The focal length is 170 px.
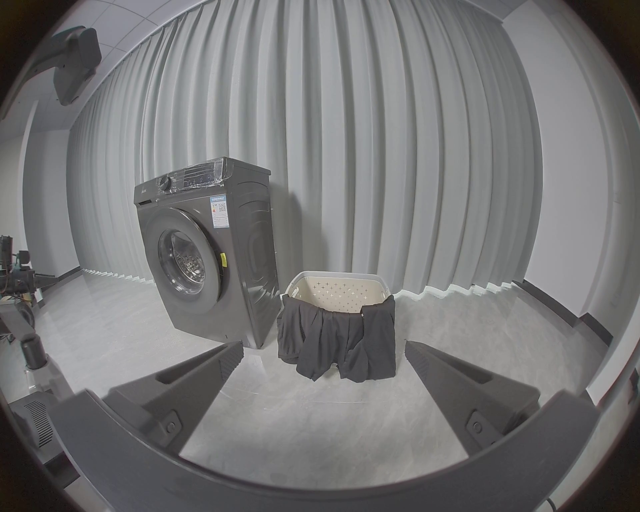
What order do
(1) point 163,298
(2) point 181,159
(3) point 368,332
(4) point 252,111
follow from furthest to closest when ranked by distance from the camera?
(2) point 181,159 → (4) point 252,111 → (1) point 163,298 → (3) point 368,332

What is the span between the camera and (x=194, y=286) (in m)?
0.710

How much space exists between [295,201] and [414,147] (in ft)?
2.705

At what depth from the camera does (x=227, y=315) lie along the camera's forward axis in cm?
68.9

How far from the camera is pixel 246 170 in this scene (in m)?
0.616

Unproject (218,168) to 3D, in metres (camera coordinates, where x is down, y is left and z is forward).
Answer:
(-0.288, 0.332, 0.484)

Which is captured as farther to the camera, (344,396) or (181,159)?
(181,159)

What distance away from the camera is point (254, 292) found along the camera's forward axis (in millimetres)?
729

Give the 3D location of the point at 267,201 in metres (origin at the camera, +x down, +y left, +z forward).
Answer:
(-0.279, 0.269, 0.841)

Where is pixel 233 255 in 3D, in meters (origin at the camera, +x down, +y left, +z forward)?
(0.000, 0.313, 0.587)

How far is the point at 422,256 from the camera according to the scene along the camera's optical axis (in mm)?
1072

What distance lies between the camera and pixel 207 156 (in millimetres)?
982

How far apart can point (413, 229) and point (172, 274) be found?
1423 millimetres

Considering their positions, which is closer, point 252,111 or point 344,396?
point 344,396

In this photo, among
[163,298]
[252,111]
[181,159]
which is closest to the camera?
[163,298]

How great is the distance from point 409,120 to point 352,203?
63.6cm

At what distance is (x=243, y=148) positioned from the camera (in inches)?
36.45

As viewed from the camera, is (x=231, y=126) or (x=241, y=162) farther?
(x=231, y=126)

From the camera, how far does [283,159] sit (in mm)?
985

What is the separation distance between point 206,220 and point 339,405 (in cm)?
82.5

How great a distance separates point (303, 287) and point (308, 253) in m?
0.368

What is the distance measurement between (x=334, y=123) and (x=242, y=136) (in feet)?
1.865

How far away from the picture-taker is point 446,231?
3.408 feet
